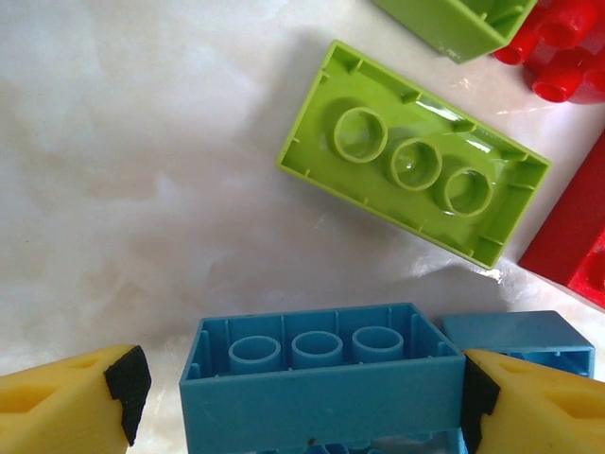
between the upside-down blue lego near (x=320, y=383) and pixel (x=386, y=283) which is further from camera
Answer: Looks like pixel (x=386, y=283).
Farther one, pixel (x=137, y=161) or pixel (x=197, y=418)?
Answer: The more distant is pixel (x=137, y=161).
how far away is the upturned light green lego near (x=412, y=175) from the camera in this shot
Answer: Roughly 9.7cm.
